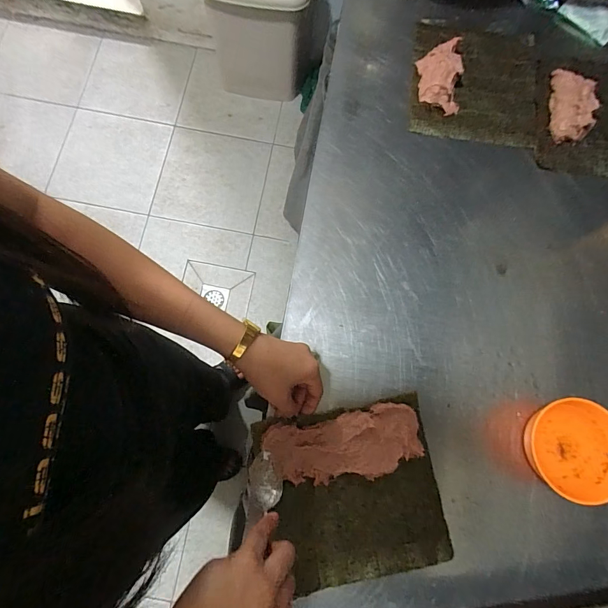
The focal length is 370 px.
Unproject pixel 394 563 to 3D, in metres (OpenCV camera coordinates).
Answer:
(0.099, 0.284, 0.403)

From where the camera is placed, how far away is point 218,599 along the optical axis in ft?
0.875

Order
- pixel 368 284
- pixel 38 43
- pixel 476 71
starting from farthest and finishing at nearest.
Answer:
pixel 38 43 > pixel 476 71 > pixel 368 284

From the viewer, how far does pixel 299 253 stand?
483mm

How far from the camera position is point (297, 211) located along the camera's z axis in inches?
44.72

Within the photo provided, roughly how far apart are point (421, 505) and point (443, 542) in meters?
0.044

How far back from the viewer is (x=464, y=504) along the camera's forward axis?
429 mm

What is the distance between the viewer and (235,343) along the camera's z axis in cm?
34.4

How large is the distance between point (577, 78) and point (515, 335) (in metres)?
0.378

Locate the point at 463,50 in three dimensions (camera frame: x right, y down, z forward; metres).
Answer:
(0.232, -0.370, 0.545)

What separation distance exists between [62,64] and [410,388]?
185.1 cm

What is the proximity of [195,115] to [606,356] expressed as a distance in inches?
57.88

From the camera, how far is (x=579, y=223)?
51.3cm

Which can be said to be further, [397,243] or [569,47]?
[569,47]

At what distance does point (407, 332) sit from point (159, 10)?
5.322ft

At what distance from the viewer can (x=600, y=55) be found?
0.579 meters

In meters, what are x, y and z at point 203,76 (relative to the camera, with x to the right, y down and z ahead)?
(-0.416, -0.939, 1.504)

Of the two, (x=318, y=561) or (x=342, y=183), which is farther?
(x=342, y=183)

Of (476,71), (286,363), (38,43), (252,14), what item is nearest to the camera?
(286,363)

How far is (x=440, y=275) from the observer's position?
0.487m

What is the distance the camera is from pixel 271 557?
309mm

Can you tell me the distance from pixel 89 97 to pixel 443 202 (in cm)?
155.5
